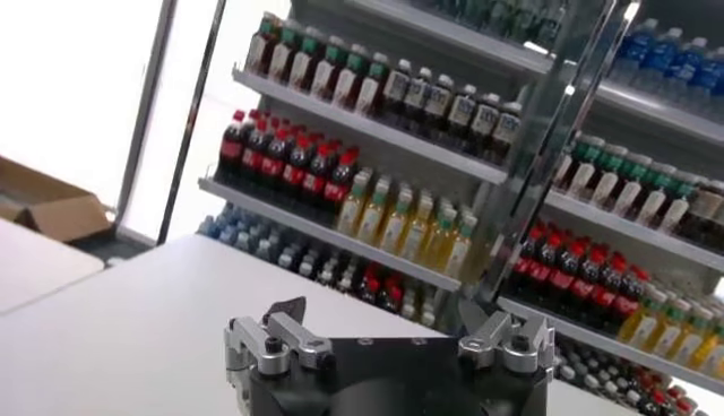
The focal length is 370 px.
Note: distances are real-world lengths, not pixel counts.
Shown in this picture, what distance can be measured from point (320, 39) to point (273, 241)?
0.659m

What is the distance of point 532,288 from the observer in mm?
1164

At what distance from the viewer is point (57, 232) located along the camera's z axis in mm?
1674

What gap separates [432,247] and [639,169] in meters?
0.655

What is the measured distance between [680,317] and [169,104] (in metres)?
2.194

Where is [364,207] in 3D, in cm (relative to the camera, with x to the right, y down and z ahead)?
(0.8, -2.0, 117.1)

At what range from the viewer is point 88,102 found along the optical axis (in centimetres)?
185.5

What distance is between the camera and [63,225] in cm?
170.4

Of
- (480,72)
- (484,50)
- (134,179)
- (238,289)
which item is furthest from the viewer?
(134,179)

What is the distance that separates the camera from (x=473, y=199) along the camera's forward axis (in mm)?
1439

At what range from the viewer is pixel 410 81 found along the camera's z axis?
1109 millimetres

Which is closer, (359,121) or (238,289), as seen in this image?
(238,289)

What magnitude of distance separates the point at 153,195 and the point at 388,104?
1413 millimetres

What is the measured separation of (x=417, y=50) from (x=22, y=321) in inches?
51.15

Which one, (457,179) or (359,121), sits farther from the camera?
(457,179)

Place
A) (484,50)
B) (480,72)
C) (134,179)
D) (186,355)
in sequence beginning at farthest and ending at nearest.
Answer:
(134,179) → (480,72) → (484,50) → (186,355)

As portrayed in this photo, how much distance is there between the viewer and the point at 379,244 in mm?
1176

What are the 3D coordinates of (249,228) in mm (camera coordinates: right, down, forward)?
(-404, 54, 1337)

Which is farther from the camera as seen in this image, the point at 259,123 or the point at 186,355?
the point at 259,123

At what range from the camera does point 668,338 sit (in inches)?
44.62

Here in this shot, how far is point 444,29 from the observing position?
3.498ft

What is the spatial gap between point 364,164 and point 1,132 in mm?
1978

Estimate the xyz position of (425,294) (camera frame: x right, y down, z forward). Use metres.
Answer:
(0.231, 0.292, 1.355)
